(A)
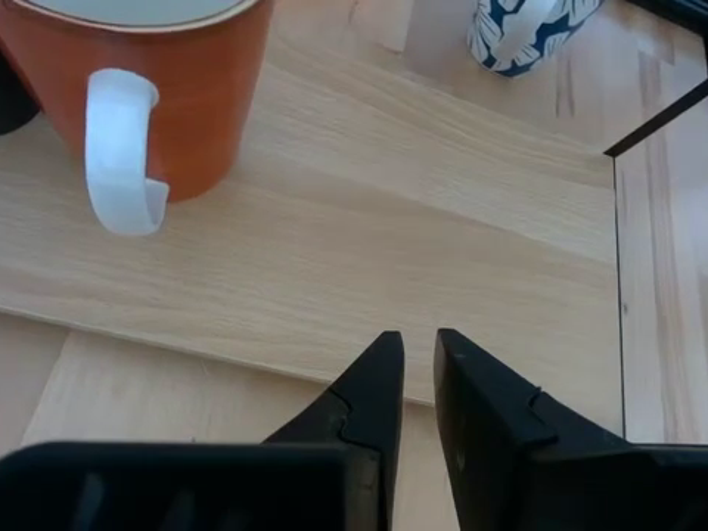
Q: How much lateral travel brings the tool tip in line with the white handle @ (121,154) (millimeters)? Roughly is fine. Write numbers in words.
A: eighty millimetres to the left
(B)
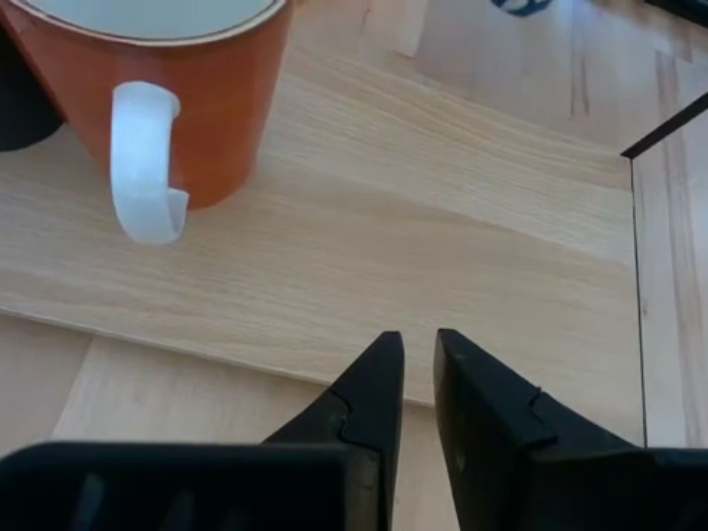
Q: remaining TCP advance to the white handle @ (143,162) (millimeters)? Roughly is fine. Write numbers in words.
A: thirty-nine millimetres
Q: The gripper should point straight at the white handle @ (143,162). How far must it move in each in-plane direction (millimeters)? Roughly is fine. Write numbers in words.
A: seventy-six millimetres to the left and thirty-eight millimetres up
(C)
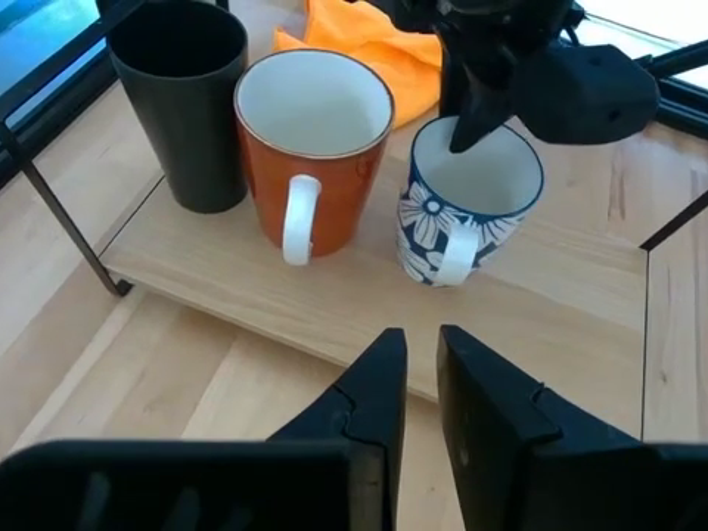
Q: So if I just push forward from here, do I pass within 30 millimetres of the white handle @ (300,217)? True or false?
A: false
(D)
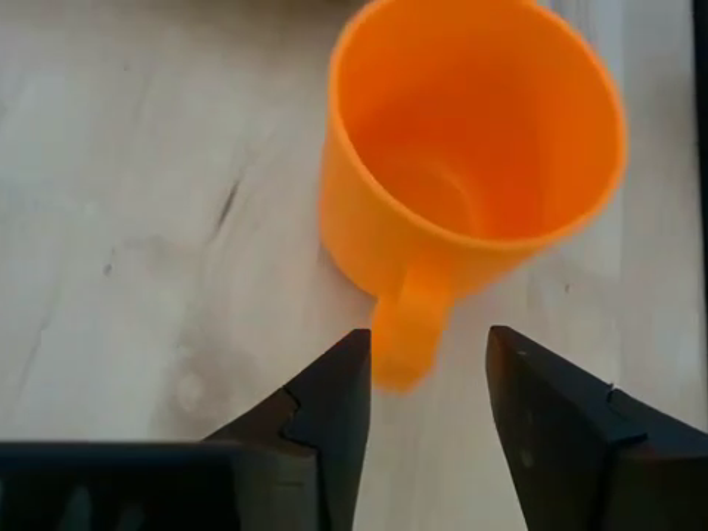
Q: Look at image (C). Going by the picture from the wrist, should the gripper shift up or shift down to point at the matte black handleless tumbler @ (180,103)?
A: up
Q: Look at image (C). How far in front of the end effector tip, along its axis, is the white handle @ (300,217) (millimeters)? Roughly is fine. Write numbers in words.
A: one hundred fifty-eight millimetres
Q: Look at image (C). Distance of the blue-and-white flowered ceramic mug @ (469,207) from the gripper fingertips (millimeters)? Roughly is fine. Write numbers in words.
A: two hundred millimetres
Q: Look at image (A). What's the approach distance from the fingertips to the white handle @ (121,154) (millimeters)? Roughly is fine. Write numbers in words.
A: thirty-seven millimetres
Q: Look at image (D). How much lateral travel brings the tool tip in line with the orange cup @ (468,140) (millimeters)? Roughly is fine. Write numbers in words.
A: twenty-six millimetres to the right
